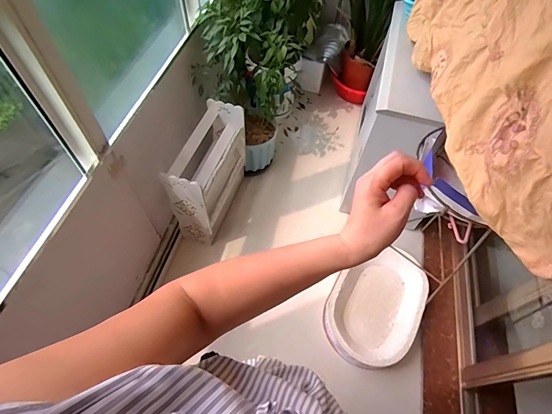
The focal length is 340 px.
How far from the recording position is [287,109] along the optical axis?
2113mm

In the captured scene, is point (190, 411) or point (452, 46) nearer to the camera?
point (190, 411)

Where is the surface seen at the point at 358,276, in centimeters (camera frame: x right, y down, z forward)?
(38.1, 32.2, 157.5)

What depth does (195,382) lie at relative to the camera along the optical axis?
0.267m

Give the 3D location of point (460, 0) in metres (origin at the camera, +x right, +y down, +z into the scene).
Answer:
(0.430, -0.480, 0.787)

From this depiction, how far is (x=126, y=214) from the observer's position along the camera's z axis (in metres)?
1.367

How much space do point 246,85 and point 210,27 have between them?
37.5cm

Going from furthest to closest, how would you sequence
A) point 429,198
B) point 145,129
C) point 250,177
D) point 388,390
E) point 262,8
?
1. point 250,177
2. point 262,8
3. point 388,390
4. point 145,129
5. point 429,198

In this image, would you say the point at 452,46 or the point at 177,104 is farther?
the point at 177,104

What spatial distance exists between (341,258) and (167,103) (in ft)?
4.183

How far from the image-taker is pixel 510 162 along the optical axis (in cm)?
64.1

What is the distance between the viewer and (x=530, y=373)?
3.373 ft

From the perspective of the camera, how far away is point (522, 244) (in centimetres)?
68.0

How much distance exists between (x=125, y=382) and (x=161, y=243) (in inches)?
55.36

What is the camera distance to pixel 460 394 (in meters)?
1.354

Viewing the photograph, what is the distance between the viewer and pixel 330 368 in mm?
1354

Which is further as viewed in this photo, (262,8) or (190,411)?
(262,8)

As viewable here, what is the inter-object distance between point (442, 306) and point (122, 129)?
152.9 centimetres

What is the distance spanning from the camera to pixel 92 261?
1457mm

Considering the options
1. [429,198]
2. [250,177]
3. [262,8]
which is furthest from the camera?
[250,177]

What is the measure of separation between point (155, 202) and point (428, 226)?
1.280 metres

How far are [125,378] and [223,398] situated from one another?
7.9 centimetres

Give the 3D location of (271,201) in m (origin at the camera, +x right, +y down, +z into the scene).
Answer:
(-0.025, -0.030, 1.786)
